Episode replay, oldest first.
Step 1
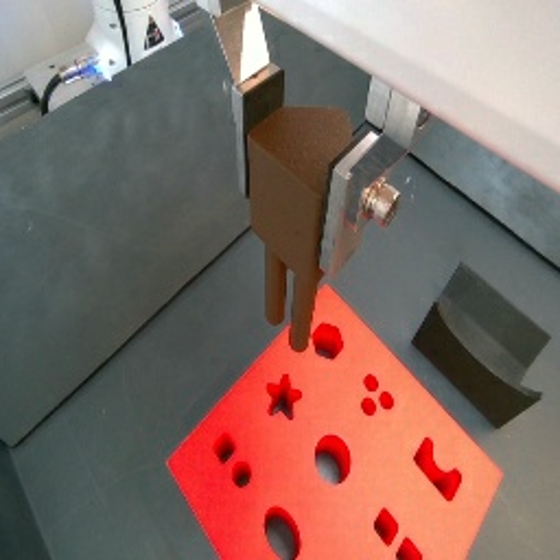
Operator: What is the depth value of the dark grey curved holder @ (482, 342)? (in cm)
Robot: 43.5 cm
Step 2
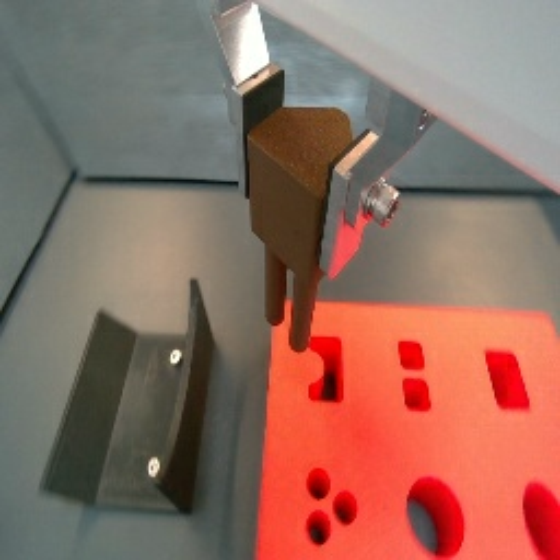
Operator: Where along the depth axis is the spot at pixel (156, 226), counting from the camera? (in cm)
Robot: 41.4 cm
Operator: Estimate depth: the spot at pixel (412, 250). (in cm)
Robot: 38.0 cm
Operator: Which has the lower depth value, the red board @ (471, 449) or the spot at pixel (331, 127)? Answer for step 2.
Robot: the spot at pixel (331, 127)
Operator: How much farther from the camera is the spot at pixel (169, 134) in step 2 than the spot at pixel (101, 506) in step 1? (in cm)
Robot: 8.9 cm
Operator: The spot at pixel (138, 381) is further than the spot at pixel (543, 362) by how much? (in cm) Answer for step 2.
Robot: 5.4 cm
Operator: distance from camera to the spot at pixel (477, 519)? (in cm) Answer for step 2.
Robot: 21.5 cm
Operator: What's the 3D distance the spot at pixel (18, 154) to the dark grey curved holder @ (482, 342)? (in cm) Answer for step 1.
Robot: 56.0 cm
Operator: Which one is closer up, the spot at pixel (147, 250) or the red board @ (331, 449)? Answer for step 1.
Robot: the red board @ (331, 449)
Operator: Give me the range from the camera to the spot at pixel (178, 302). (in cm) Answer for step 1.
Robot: 45.3 cm
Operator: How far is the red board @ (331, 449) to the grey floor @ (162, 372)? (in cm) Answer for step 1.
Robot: 20.7 cm
